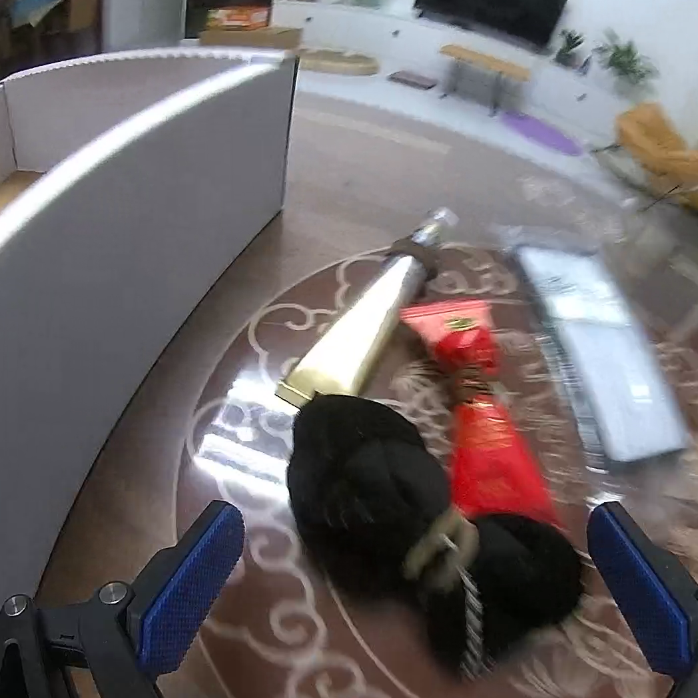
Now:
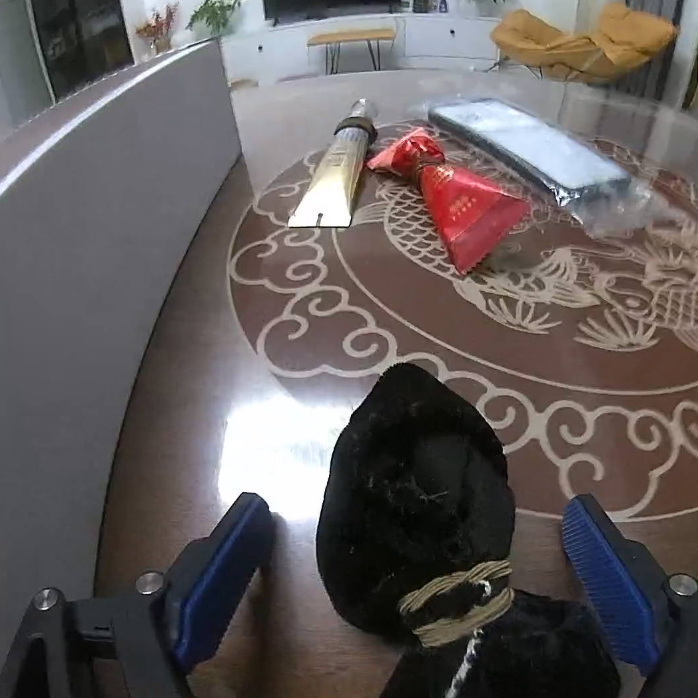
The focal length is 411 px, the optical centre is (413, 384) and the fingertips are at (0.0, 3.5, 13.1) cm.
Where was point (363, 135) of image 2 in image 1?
[419, 274]
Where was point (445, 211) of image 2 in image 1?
[471, 481]
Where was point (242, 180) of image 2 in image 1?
[262, 260]
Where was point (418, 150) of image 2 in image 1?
[471, 356]
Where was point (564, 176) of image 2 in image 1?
[621, 435]
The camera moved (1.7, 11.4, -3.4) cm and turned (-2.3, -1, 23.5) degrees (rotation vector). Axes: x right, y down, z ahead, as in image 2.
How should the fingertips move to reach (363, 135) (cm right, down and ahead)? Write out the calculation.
Match in image 1: (419, 274)
Lens distortion: too large to triangulate
Depth by eye: about 25.9 cm
Right of the camera: about -3.6 cm
Down from the camera: about -18.2 cm
From the fingertips = (right, down, depth) - fingertips = (-3.6, -18.2, 25.9) - (0.0, 3.5, 13.1) = (-3.6, -21.7, 12.8) cm
Is that point where the fingertips would close? no
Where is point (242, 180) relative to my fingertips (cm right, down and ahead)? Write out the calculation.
Match in image 1: (262, 260)
Lens distortion: too large to triangulate
Depth by eye: about 26.4 cm
Right of the camera: about -12.9 cm
Down from the camera: about -15.5 cm
From the fingertips = (right, down, depth) - fingertips = (-12.9, -15.5, 26.4) - (0.0, 3.5, 13.1) = (-12.9, -19.0, 13.3) cm
Is that point where the fingertips would close? no
